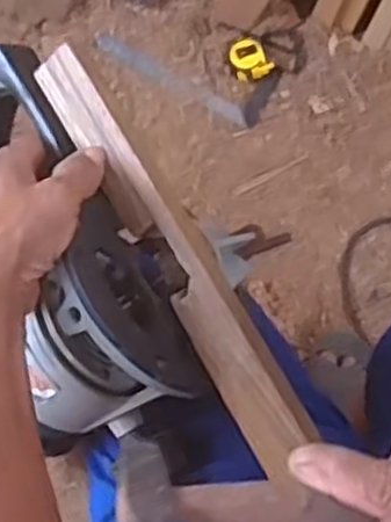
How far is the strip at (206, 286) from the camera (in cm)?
50.4
